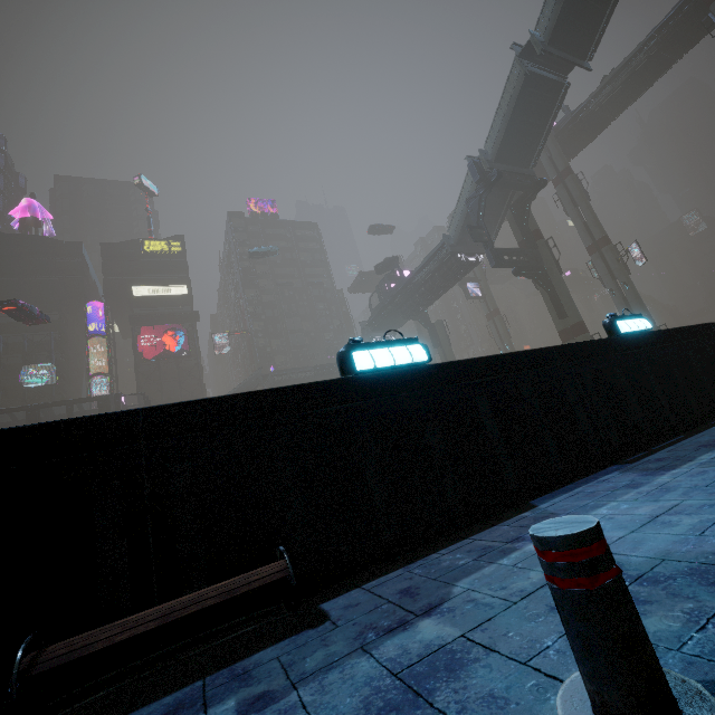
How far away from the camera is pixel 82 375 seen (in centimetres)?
5741

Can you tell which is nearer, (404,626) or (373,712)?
(373,712)

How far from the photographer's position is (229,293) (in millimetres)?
73938

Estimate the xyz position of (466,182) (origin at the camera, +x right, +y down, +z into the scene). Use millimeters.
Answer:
(9407, -15100, 30875)

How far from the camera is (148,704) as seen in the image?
210cm

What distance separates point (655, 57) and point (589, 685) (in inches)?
2017

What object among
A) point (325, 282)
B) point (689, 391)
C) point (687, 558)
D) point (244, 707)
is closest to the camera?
point (244, 707)

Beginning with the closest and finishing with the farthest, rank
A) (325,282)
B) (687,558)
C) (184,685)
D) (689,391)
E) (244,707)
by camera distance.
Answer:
(244,707), (687,558), (184,685), (689,391), (325,282)

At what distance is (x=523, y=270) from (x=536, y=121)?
11268 mm

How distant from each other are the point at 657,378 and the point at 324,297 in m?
62.3

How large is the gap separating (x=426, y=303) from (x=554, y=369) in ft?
117

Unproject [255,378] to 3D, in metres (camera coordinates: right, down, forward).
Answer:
(-13.53, 2.74, 47.31)

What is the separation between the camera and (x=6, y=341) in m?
47.3

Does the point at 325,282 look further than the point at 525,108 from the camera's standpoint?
Yes

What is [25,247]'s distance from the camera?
167 feet

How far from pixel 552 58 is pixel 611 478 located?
3248 cm

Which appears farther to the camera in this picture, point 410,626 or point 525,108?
point 525,108

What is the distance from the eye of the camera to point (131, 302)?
5488cm

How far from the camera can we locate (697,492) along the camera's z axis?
3.14 meters

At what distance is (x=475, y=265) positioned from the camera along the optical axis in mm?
34469

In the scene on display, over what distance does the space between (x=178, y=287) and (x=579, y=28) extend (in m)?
55.6

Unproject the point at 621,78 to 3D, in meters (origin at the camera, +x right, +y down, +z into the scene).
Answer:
(25.89, -27.31, 35.03)

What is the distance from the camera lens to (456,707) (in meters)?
1.41
